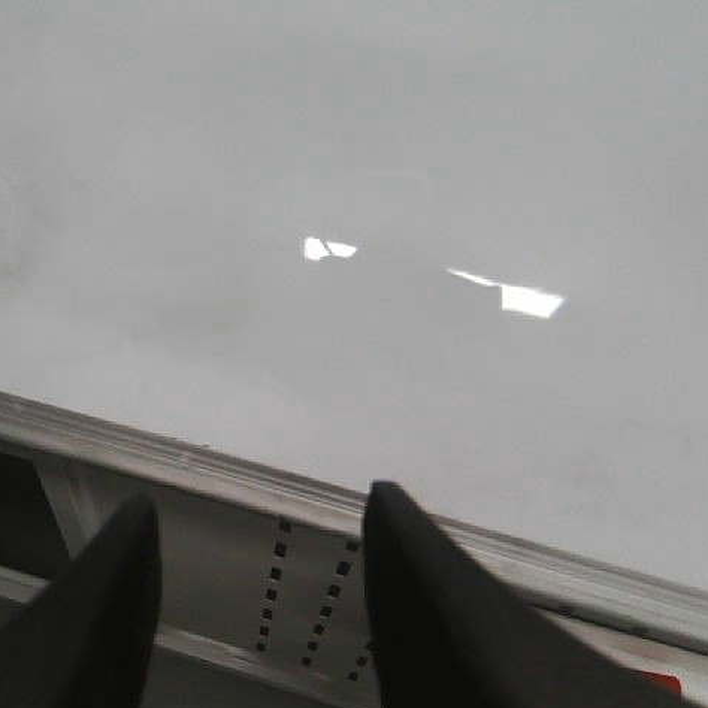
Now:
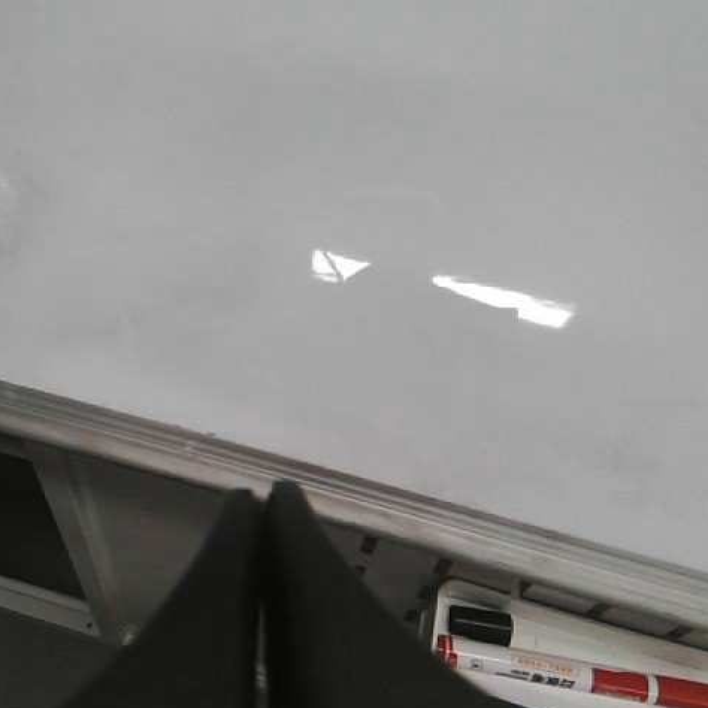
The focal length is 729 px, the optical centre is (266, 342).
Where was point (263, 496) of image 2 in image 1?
[253, 504]
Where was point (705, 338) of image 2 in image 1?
[661, 364]
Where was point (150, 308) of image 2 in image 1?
[148, 328]
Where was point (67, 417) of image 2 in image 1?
[71, 428]
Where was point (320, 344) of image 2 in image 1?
[307, 364]
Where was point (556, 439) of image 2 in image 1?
[524, 455]
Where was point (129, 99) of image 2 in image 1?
[130, 134]
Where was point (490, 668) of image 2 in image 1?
hidden
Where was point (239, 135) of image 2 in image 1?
[233, 170]
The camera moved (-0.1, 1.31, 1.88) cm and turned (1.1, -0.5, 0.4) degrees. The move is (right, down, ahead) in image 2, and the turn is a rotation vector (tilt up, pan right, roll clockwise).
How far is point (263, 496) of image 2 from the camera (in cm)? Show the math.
In image 1: (253, 504)
Lens distortion: small
Without the rotation = (253, 504) rotated by (-1.1, 0.5, -0.4) degrees = (261, 519)
Parallax in y = 519 - 496 = 23 px
Pixels from centre = 519 - 342 = 177 px
Depth = (focal length * move down - pixels from centre * move ahead) / parallax = (729 * 1.31 - 177 * 1.88) / 23 = (954.99 - 332.76) / 23 = 622.23 / 23 = 27.1 cm
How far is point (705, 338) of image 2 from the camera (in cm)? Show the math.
In image 1: (661, 364)
Lens distortion: small
Without the rotation = (661, 364) rotated by (-1.1, 0.5, -0.4) degrees = (670, 375)
Parallax in y = 375 - 338 = 37 px
Pixels from centre = 375 - 342 = 33 px
Depth = (focal length * move down - pixels from centre * move ahead) / parallax = (729 * 1.31 - 33 * 1.88) / 37 = (954.99 - 62.04) / 37 = 892.95 / 37 = 24.1 cm
